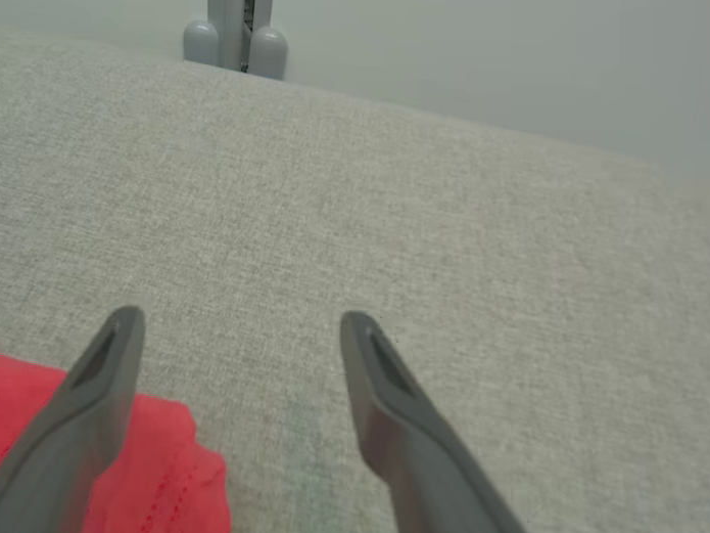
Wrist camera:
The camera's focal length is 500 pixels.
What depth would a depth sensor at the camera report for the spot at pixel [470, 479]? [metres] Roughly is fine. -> 0.07
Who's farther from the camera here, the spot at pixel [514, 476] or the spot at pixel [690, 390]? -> spot at pixel [690, 390]
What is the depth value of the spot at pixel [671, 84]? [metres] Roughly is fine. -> 0.51
